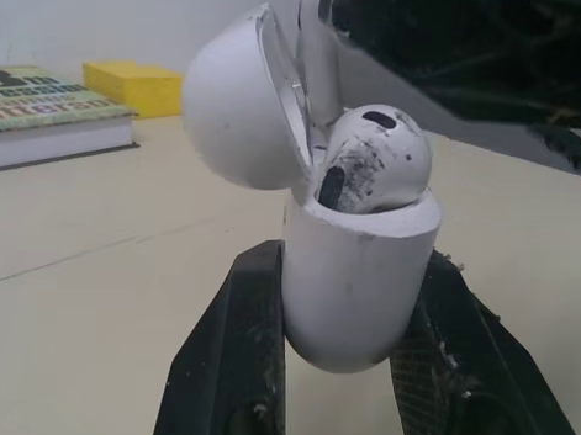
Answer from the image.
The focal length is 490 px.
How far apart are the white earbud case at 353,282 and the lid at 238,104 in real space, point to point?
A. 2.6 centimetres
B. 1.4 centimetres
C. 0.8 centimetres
A
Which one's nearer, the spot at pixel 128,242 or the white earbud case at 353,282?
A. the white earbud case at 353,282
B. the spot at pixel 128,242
A
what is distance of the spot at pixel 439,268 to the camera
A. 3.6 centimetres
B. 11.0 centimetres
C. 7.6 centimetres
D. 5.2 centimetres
C
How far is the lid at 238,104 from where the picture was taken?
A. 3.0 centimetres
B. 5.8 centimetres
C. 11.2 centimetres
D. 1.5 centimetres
B
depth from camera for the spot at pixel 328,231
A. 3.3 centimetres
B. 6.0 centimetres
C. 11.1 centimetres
B
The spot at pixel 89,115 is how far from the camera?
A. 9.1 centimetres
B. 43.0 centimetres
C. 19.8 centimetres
B
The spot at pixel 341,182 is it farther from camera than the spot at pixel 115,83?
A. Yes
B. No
B
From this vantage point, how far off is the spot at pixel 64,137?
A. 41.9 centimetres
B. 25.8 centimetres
A
